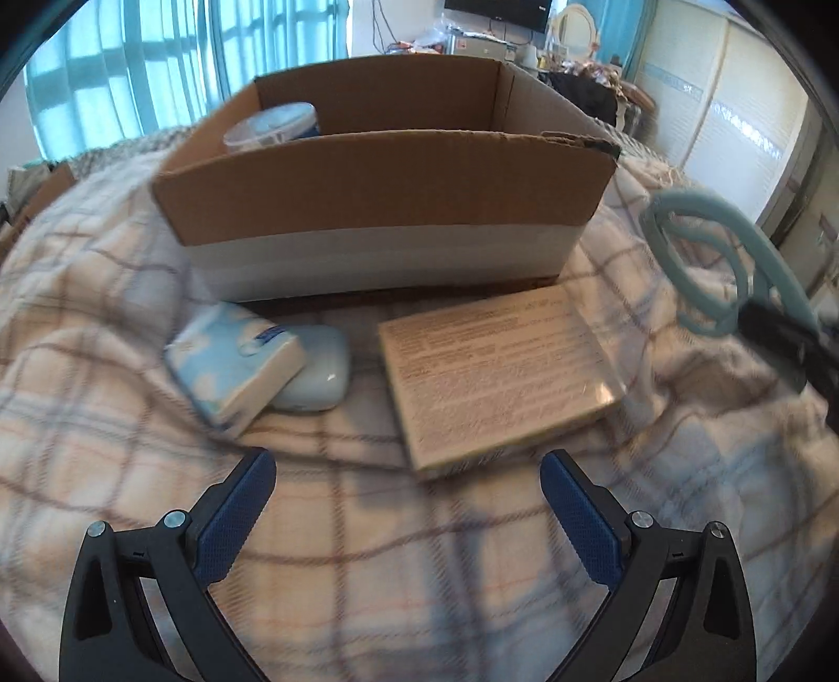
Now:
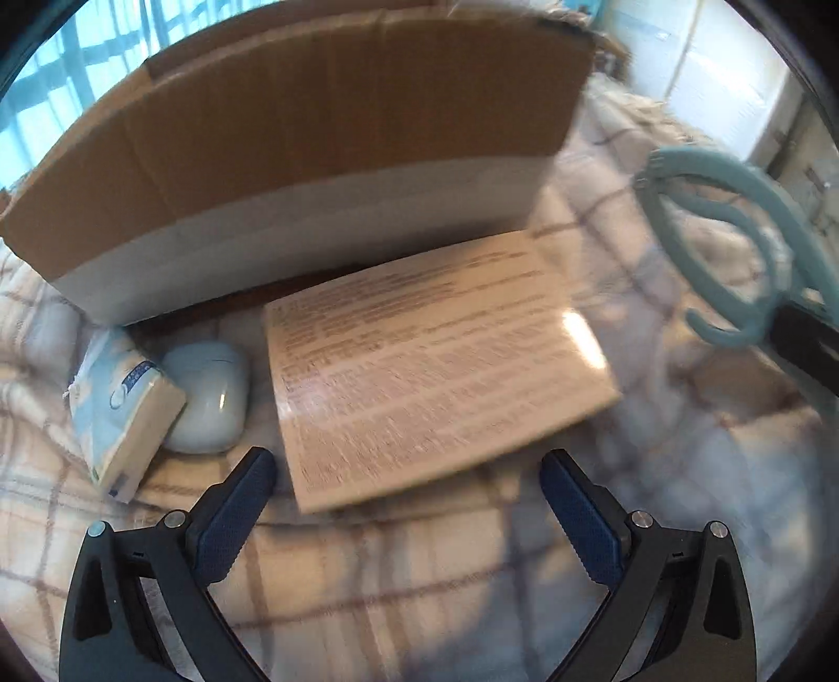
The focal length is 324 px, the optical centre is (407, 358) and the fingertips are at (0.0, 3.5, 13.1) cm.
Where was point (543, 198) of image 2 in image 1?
[573, 253]
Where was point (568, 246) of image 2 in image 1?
[588, 289]
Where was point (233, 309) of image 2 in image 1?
[336, 307]
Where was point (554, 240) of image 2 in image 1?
[578, 284]
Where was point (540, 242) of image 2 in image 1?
[569, 284]
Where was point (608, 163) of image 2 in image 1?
[623, 224]
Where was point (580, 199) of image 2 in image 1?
[599, 254]
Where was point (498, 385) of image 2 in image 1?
[549, 384]
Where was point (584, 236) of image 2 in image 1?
[600, 282]
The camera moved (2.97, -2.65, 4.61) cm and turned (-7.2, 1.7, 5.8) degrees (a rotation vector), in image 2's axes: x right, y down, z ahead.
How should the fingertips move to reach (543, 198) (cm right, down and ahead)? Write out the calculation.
In image 1: (573, 253)
Lens distortion: too large to triangulate
Estimated depth ≈ 15.1 cm
Right of the camera ≈ 7.5 cm
Down from the camera ≈ -8.8 cm
Offset = (right, down, depth) − fingertips = (7.5, -8.8, 15.1) − (0.0, 3.5, 13.1) = (7.5, -12.3, 2.0) cm
Would the fingertips close on that exact spot? no
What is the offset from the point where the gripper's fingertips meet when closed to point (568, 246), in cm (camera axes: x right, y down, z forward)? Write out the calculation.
In image 1: (588, 289)
Lens distortion: noticeable, but triangulation still works here
Without the rotation = (588, 289) rotated by (7.2, -1.7, -5.8) degrees = (572, 228)
Shift in y = 228 − 246 = -18 px
Pixels from centre = 228 − 358 = -130 px
Depth = (focal length × move down − pixels from centre × move ahead) / shift = (324 × (-2.65) − (-130) × 4.61) / (-18) = (-858.6 − (-599.3)) / (-18) = -259.3 / (-18) = 14.4 cm
Right of the camera ≈ 8.3 cm
Down from the camera ≈ -5.8 cm
Offset = (right, down, depth) − fingertips = (8.3, -5.8, 14.4) − (0.0, 3.5, 13.1) = (8.3, -9.3, 1.3) cm
Would the fingertips close on that exact spot? no
